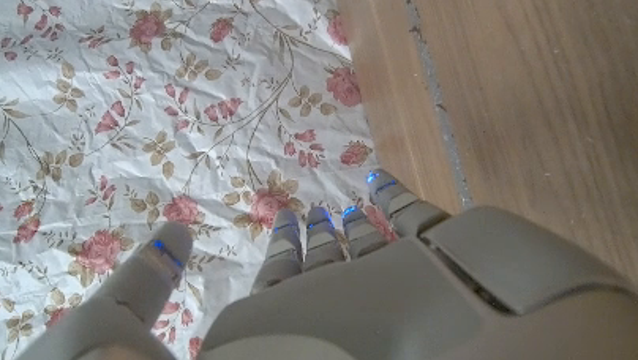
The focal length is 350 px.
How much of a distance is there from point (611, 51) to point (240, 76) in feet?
1.57

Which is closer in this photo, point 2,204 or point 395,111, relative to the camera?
point 395,111

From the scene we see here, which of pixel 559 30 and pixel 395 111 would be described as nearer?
pixel 559 30

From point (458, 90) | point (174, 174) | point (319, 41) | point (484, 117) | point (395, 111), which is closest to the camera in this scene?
point (484, 117)

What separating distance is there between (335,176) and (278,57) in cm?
19.2

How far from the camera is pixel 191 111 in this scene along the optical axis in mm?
523

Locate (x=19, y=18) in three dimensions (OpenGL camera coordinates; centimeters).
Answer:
(-48.7, 24.2, -55.6)

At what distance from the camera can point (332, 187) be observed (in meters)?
0.52

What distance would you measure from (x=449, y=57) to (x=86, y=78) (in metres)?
0.54

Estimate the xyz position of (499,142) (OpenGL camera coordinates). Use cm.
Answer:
(10.2, 1.9, -20.4)

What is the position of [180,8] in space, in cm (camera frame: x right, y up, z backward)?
(-22.4, 25.4, -56.1)

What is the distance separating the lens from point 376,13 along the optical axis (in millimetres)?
369

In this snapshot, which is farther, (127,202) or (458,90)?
(127,202)

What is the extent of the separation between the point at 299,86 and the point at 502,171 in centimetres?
37.9

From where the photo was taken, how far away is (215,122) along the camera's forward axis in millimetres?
520

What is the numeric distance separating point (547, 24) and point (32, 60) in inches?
26.69

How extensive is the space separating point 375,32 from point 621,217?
1.005 feet

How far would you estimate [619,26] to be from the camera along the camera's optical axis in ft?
0.39

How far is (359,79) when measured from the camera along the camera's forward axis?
52.2 cm

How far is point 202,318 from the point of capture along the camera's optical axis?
0.46 meters

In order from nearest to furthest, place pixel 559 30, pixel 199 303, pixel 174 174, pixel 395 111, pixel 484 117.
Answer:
pixel 559 30 → pixel 484 117 → pixel 395 111 → pixel 199 303 → pixel 174 174

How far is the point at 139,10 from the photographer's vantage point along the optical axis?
22.03 inches

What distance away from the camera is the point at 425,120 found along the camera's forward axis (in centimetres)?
30.6
